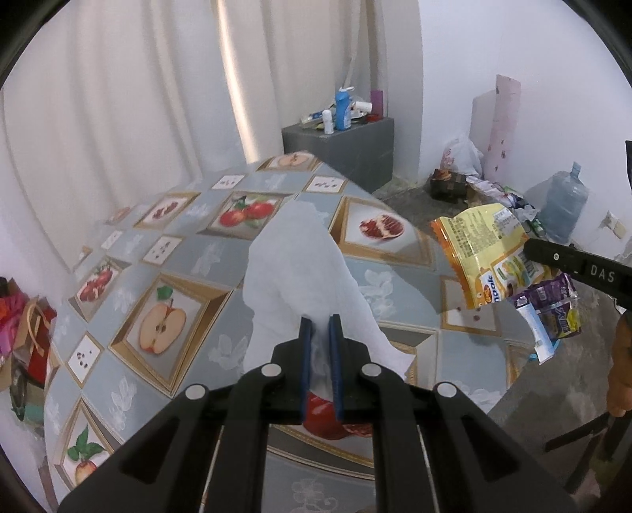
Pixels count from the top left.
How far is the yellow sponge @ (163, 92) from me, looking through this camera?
No yellow sponge in view, so I can't say.
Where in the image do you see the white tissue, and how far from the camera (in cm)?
(304, 272), 13.6 cm
